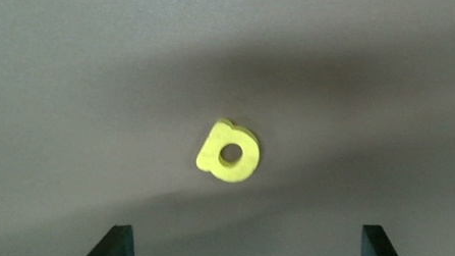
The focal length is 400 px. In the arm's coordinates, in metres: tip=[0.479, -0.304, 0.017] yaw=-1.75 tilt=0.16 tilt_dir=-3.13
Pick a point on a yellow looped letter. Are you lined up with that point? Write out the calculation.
Yellow looped letter: at (227, 151)
Where the gripper would land: (249, 202)
Error right in the image ≈ -0.009 m
Error up in the image ≈ 0.027 m
Image right, in the arm's axes = (cos(yaw), sin(yaw)) = (cos(-1.75), sin(-1.75)) = (-0.178, -0.984)
Image up, in the arm's axes = (-sin(yaw), cos(yaw)) = (0.984, -0.178)
Move = error right × image right + error up × image up = -0.009 × (-0.178, -0.984) + 0.027 × (0.984, -0.178) = (0.028, 0.004) m
Goal = tip + move = (0.479, -0.304) + (0.028, 0.004) = (0.507, -0.300) m
Length of the move = √(0.028² + 0.004²) = 0.028 m
Lined up (within 0.02 m)? 0.028 ≥ 0.02, so no
